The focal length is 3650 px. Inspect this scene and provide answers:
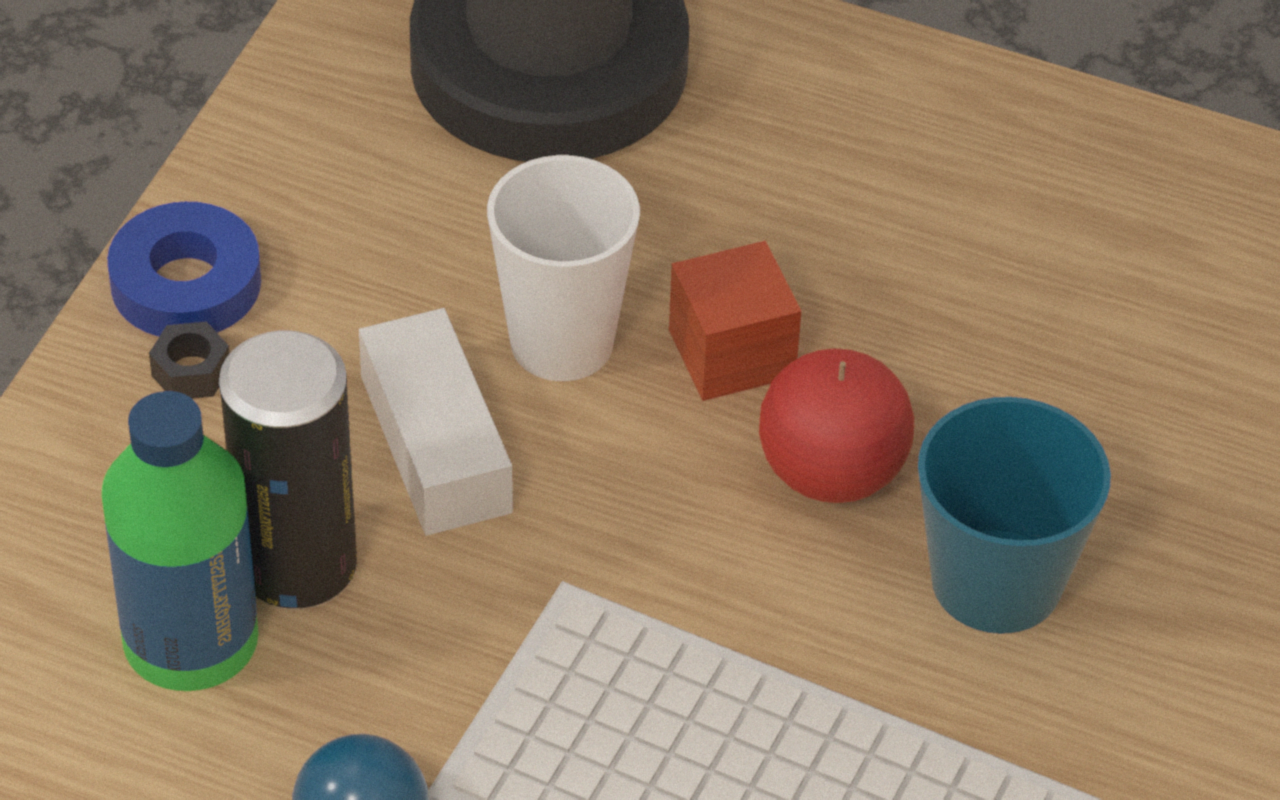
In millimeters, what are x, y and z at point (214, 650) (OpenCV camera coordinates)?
(-183, 108, 1566)

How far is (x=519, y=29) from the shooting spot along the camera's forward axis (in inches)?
69.46

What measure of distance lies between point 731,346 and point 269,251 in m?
0.238

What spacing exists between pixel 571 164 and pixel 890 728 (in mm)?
306

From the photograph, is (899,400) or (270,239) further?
(270,239)

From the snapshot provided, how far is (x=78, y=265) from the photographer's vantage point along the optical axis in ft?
8.444

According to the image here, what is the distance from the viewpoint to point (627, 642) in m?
1.585

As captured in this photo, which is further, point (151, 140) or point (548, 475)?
point (151, 140)

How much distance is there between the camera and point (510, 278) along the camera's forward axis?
1.653 m

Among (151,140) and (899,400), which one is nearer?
(899,400)

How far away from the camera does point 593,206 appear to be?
5.526 feet

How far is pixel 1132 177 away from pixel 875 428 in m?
0.259

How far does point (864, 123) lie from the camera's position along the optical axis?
5.963ft

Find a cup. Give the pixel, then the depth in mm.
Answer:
(562, 295), 1646 mm

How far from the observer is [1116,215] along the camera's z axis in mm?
1781

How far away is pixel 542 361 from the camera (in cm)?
169.2

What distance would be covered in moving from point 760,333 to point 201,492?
0.984ft

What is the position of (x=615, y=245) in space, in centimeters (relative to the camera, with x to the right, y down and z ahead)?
(-1.1, -6.9, 163.6)
